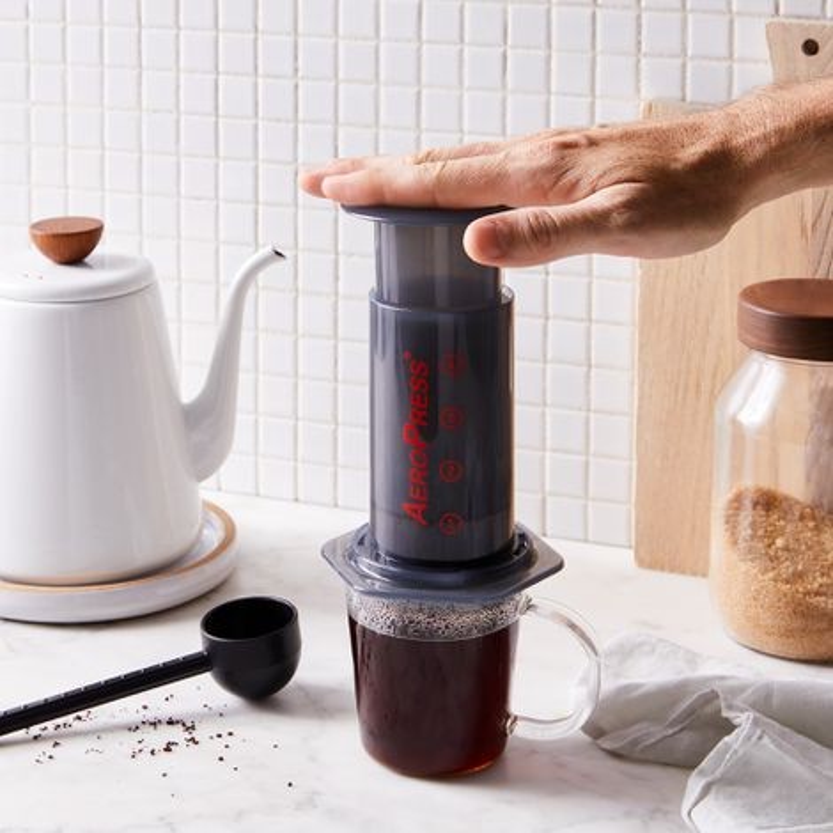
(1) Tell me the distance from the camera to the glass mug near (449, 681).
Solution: 1.27 m.
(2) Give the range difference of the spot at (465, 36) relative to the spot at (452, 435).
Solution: 0.25 m.
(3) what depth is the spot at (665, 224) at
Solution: 1.22 m.
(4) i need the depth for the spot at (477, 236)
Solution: 1.18 m.
